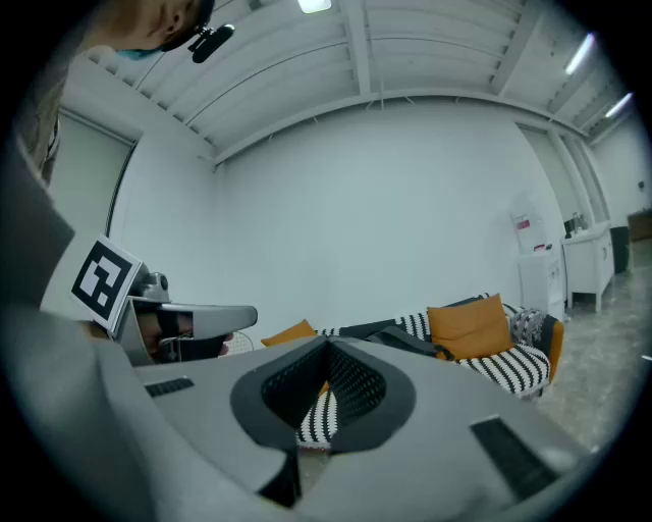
Camera distance of the spot at (313, 152)? Report lengths in meters. Leave out the unit. 1.350
Work out how far the spot at (347, 209) is from the camera's viewpoint. Report lengths in meters. Leave out the unit. 1.224
What's the camera's distance to the spot at (436, 190)? Report lengths in meters. Leave out the unit. 1.051
How far from the spot at (421, 286) is the spot at (421, 273)? Report lengths in meters. Leave out the unit. 0.100
What's the depth to the spot at (427, 221)? Report lengths in meters. Leave out the unit. 1.059
The spot at (421, 273) is how far from the camera? Report lengths in meters. Leave out the unit. 1.048
Depth of the spot at (337, 305) from the viewer? Report lengths in meters. Leave out the unit. 1.185
Checking: how far is the spot at (421, 286) from my camera right now? Report lengths in meters. Leave out the unit. 1.040
